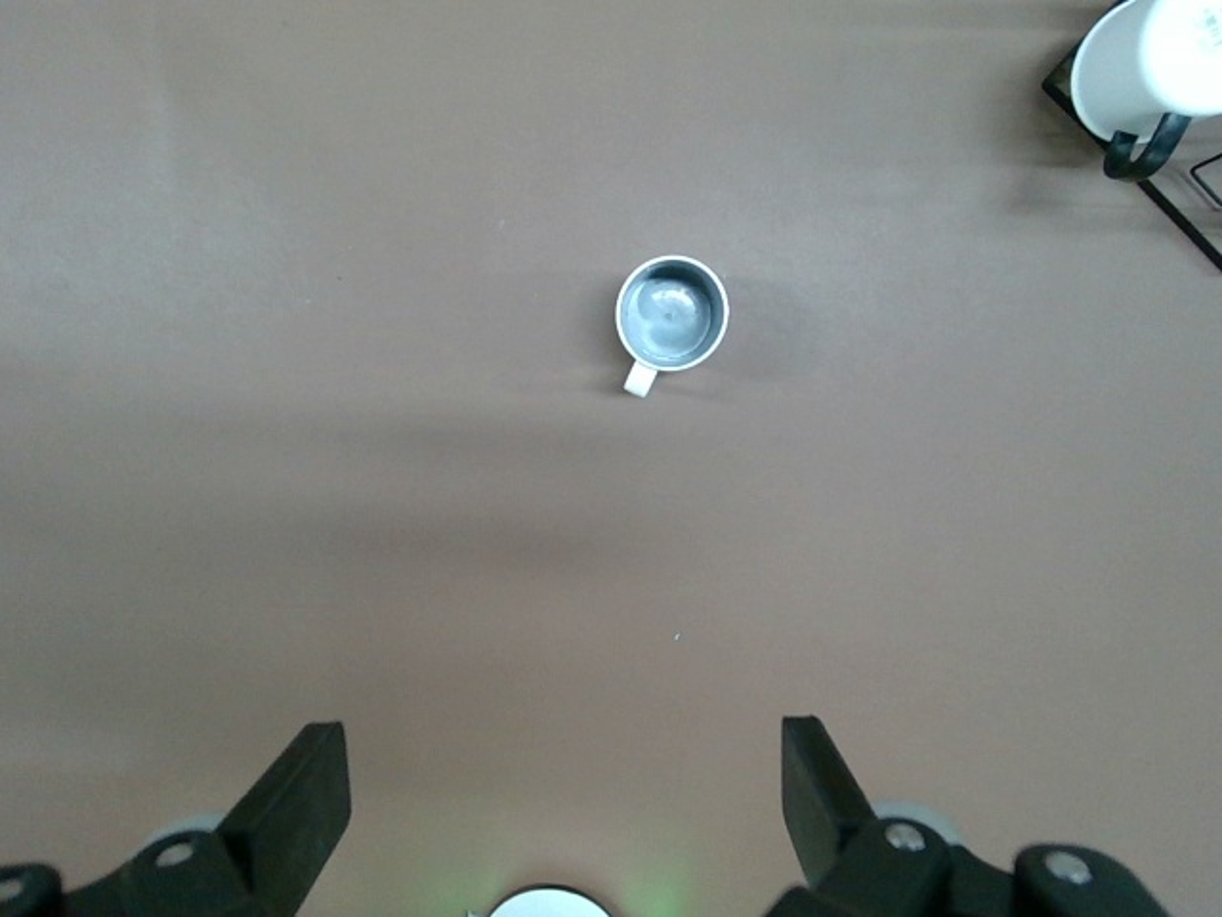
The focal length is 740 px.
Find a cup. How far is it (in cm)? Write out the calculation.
Position in the image: (673, 306)
Edge pixels: (665, 256), (680, 369)
Span in the image = √((680 - 665)² + (369 - 256)²) = 114 px
Physical span ≈ 9.1 cm
Depth = focal length × physical span / span in the image = 740 × 9.1 / 114 = 59.1 cm
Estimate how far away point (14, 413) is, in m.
0.69
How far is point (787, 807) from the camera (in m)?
0.14
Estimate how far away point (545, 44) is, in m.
0.60
